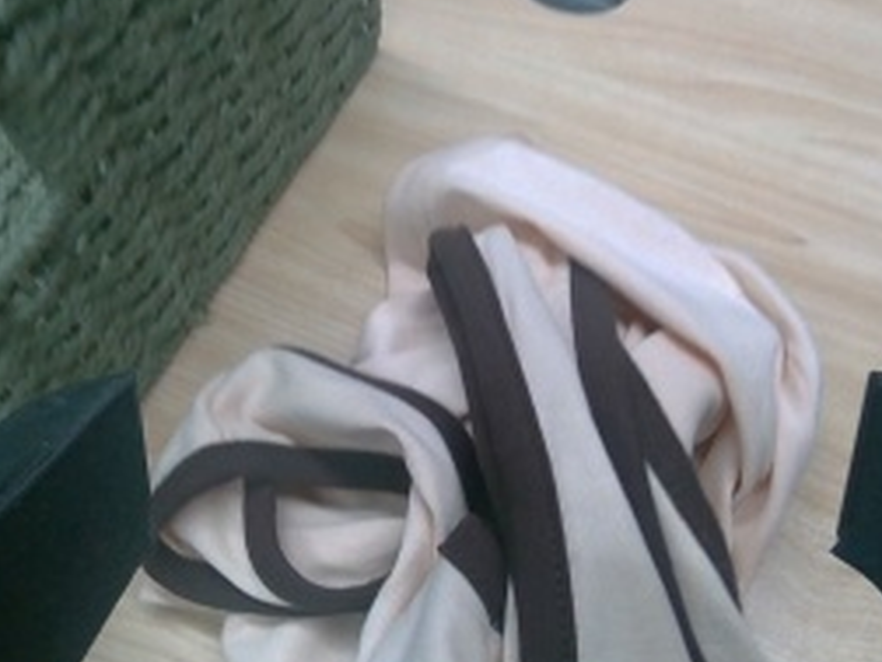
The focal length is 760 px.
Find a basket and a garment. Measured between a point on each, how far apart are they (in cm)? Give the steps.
Basket: pixel (12, 113), depth ≈ 14.0 cm
Garment: pixel (470, 516), depth ≈ 14.1 cm
Gap across the image ≈ 11.3 cm
Depth gap = 14.1 − 14.0 = 0.1 cm
Distance = √(gap across the image² + depth gap²) = √(11.3² + 0.1²) = 11.3 cm
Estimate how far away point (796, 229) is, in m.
0.254
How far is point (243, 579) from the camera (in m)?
0.168
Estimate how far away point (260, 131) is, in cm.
22.4
